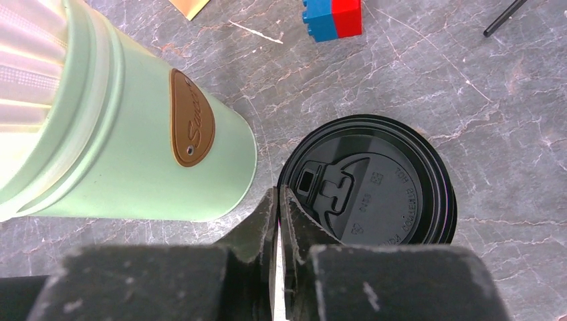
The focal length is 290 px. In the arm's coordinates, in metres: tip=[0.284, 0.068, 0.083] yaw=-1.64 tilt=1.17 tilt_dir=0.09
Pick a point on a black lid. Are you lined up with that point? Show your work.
Black lid: pixel (365, 175)
Where the gripper would land if it went straight down: (314, 206)
Error right in the picture ≈ 0.041 m
Error up in the picture ≈ 0.012 m
Picture right, in the arm's axes = (cos(yaw), sin(yaw)) = (cos(-1.64), sin(-1.64)) = (-0.069, -0.998)
Picture up, in the arm's axes = (-sin(yaw), cos(yaw)) = (0.998, -0.069)
Move = error right · picture right + error up · picture up = 0.041 · (-0.069, -0.998) + 0.012 · (0.998, -0.069) = (0.009, -0.042) m
New position = tip + move = (0.284, 0.068) + (0.009, -0.042) = (0.293, 0.026) m
Distance to move = √(0.009² + (-0.042)²) = 0.043 m
Lined up (within 0.02 m)? 0.043 ≥ 0.02, so no
